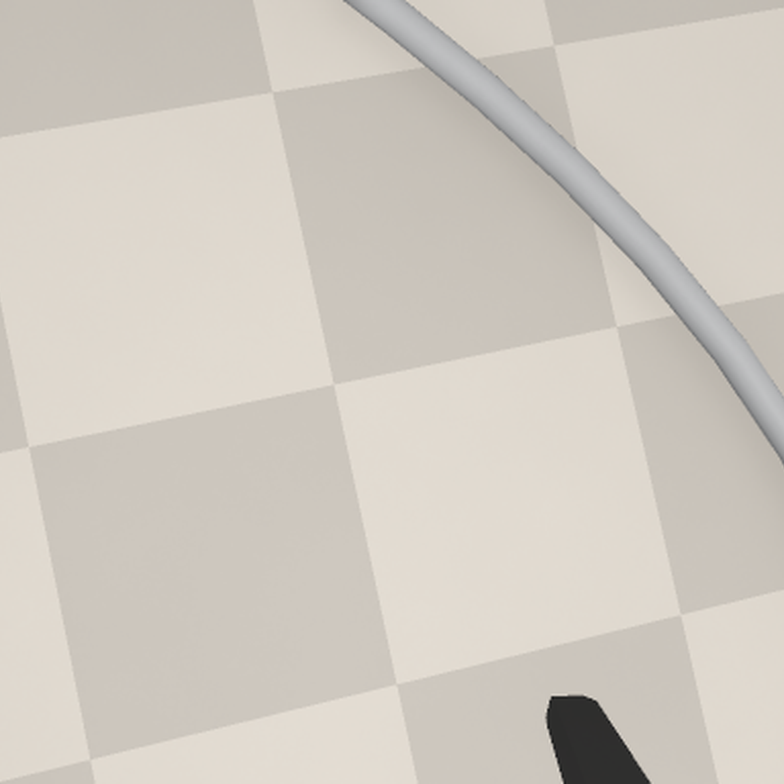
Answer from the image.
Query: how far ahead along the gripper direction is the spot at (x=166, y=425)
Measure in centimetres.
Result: 4.1 cm in the pointing direction.
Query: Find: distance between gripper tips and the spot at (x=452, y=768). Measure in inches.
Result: My estimate: 2.0 in.
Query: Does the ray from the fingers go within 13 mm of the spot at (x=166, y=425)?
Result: No
